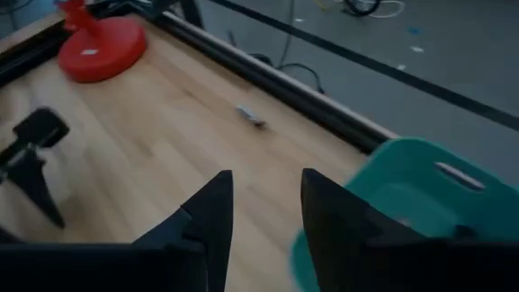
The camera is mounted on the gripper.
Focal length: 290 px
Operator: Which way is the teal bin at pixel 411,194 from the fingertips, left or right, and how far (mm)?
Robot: 149 millimetres to the right, approximately.
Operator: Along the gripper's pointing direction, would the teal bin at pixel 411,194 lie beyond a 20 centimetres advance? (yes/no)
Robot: no
